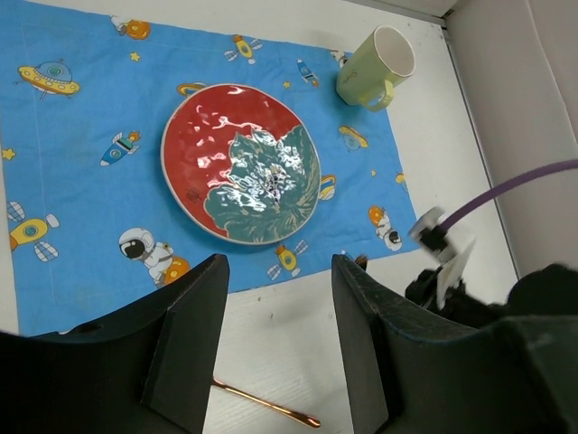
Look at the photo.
width of the round glazed plate seen at (239, 158): 0.21 m
the blue cloth placemat seen at (93, 85) z distance from camera: 0.40 m
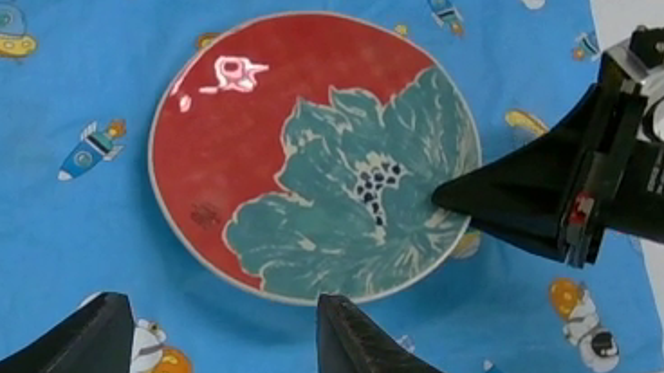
the round glazed plate seen at (307, 134) z distance from camera: 0.48 m
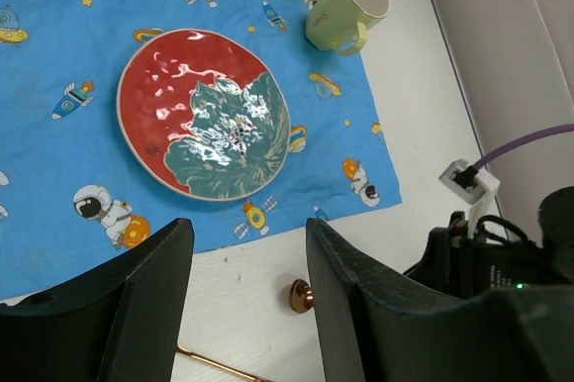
the blue cloth placemat seen at (43, 29) z distance from camera: 0.41 m
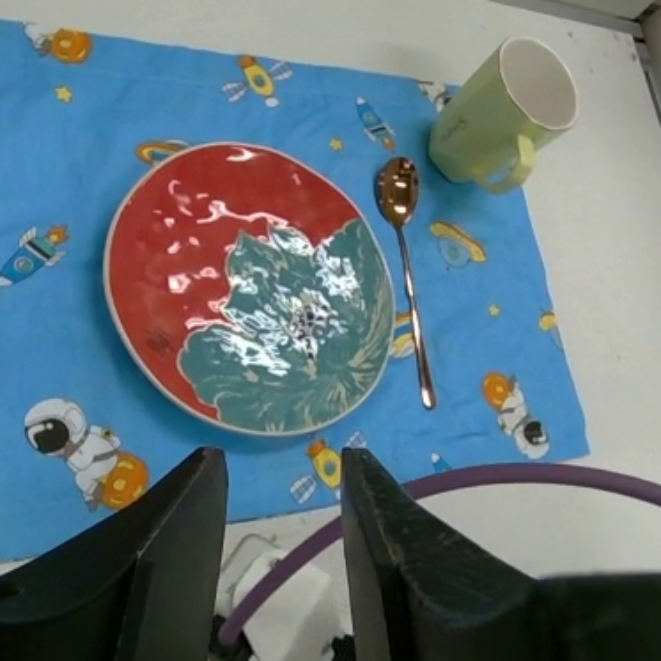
the spoon seen at (397, 183) z distance from camera: 0.57 m
